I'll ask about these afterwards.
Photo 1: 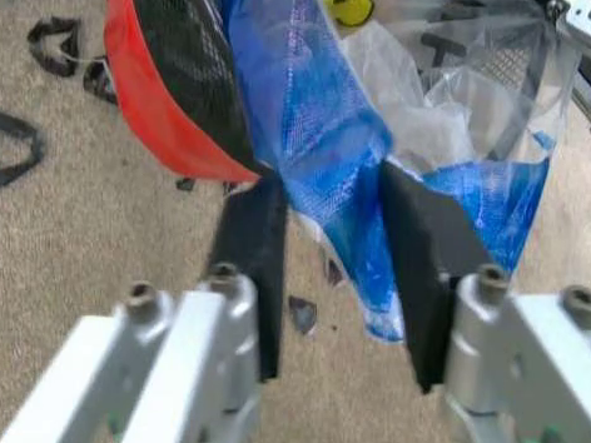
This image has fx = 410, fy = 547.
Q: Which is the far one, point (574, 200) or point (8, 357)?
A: point (574, 200)
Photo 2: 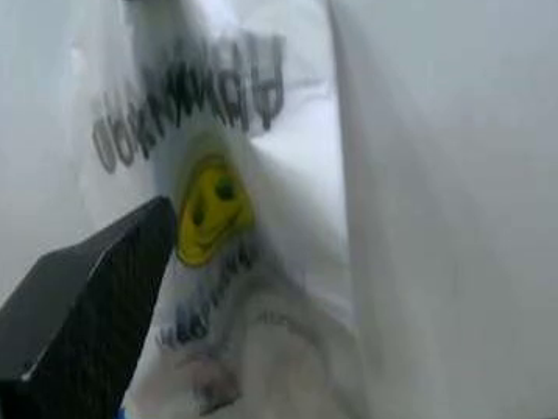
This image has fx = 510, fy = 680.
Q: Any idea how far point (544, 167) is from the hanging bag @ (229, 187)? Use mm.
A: 285
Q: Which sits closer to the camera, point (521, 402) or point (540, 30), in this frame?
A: point (540, 30)
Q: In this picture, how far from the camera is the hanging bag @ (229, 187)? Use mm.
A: 476
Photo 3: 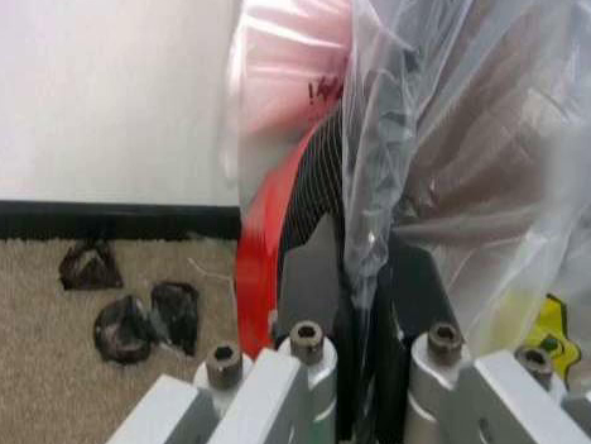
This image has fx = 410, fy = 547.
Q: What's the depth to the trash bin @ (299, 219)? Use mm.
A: 142
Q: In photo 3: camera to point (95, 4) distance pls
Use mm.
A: 321
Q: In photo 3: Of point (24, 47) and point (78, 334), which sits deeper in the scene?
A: point (78, 334)
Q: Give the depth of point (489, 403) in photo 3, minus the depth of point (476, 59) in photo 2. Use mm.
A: -334
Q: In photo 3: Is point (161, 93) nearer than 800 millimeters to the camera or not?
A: yes
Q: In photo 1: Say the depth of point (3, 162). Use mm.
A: 409
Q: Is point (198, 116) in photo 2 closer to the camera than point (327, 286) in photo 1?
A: yes
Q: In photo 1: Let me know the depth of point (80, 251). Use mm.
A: 422
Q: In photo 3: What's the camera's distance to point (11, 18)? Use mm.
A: 316
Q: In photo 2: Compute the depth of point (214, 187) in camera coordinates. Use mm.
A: 476
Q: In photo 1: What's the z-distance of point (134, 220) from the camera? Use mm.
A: 457
